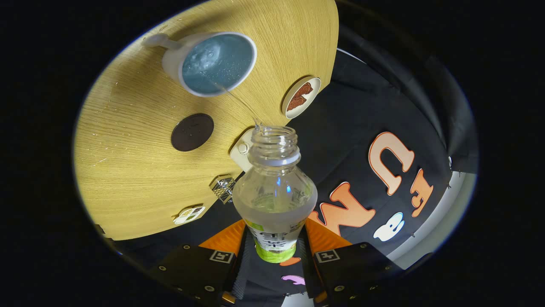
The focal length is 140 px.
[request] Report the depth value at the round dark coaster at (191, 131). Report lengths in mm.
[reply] 246
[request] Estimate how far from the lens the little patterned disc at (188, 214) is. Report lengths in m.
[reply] 0.53
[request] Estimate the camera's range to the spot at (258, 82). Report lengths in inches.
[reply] 11
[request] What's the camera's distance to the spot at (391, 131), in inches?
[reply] 23
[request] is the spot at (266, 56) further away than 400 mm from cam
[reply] no
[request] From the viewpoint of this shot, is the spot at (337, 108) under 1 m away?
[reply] yes
